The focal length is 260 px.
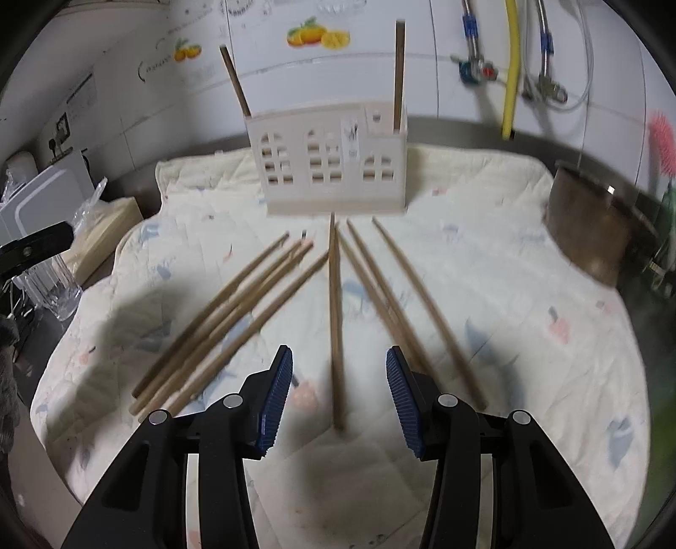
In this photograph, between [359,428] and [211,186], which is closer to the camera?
[359,428]

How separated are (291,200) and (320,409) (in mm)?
261

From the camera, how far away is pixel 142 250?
331 millimetres

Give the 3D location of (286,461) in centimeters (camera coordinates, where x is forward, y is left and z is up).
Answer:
(12.5, 2.9, -10.1)

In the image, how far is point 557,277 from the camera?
0.20 meters

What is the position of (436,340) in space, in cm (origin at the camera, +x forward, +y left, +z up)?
(17.6, -7.1, -3.8)

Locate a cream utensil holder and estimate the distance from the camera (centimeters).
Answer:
(332, 162), 27.8 centimeters

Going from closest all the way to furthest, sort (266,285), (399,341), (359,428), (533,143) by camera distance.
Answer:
(359,428), (399,341), (266,285), (533,143)

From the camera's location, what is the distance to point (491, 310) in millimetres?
188

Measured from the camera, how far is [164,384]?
166 mm

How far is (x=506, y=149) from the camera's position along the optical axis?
322mm

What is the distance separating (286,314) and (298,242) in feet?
0.33

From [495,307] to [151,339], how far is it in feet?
1.04

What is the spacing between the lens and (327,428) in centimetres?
13.9

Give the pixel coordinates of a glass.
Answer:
[55,283]

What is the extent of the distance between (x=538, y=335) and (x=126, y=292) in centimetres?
45.1

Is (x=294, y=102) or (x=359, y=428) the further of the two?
(x=294, y=102)

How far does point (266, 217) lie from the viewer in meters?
0.35

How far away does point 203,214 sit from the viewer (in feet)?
1.27

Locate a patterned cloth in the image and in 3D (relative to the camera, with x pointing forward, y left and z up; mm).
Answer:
(527,296), at (193, -175, -8)

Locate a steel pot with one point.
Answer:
(600,223)
